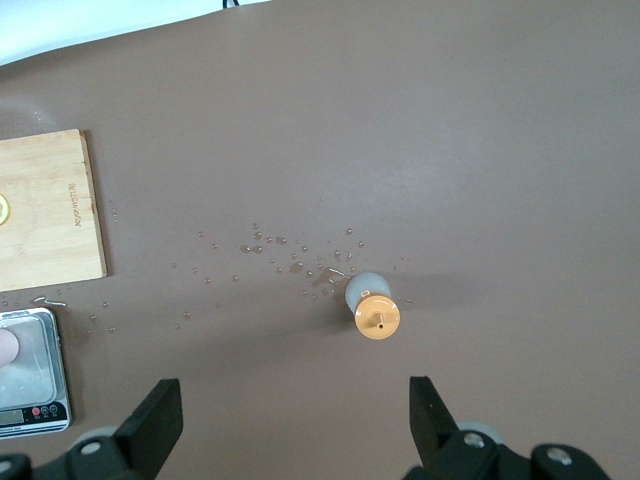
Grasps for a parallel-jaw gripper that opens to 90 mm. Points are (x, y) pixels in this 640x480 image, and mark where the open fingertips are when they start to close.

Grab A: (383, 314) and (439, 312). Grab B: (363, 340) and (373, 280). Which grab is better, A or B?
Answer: B

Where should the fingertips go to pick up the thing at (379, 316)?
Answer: [[347, 322], [402, 300]]

